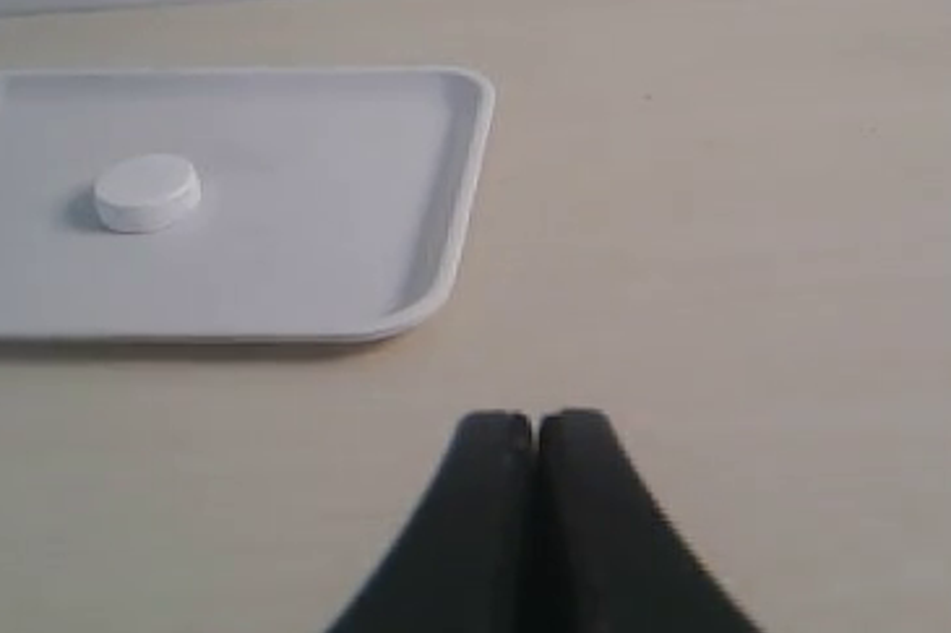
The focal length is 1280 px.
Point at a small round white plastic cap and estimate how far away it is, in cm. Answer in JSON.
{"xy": [141, 194], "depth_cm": 50.7}
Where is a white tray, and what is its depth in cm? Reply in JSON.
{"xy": [326, 227], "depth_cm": 49.8}
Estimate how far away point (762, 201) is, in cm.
49.6
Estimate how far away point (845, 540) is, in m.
0.354
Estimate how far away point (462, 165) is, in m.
0.523
